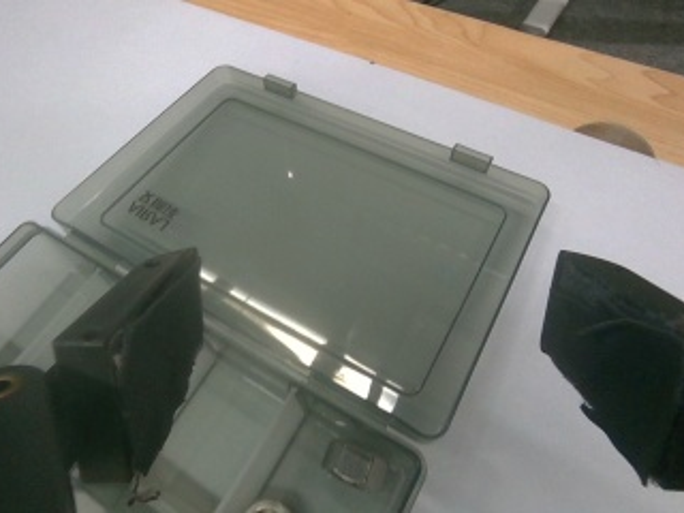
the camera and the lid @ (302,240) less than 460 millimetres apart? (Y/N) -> Y
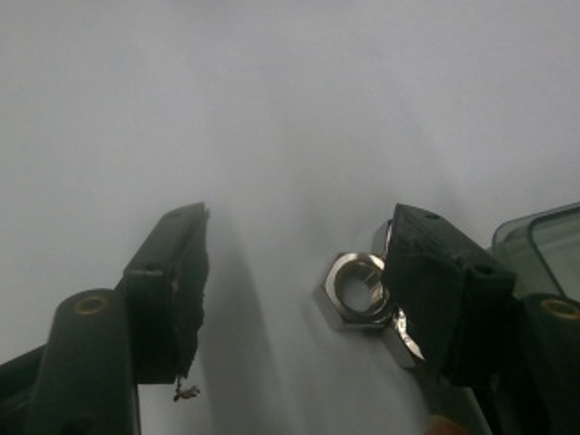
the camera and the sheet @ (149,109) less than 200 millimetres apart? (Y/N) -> Y
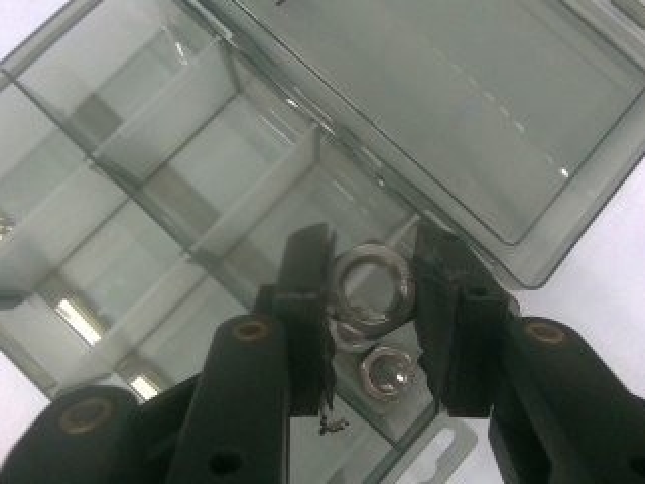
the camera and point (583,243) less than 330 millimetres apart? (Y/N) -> Y
